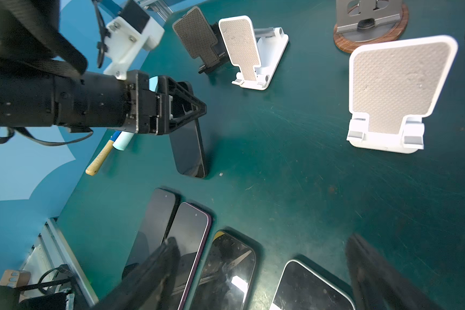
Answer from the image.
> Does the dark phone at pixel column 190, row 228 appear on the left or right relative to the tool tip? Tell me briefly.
Left, I think.
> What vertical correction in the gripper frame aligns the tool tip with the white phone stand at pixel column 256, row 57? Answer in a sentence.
The gripper should go 69 millimeters up.
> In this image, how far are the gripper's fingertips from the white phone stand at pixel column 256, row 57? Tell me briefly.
257 millimeters from the fingertips.
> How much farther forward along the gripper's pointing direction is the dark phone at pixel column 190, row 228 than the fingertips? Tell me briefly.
About 129 millimeters.
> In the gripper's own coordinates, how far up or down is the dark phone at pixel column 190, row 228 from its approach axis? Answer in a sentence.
The gripper should go 146 millimeters down.
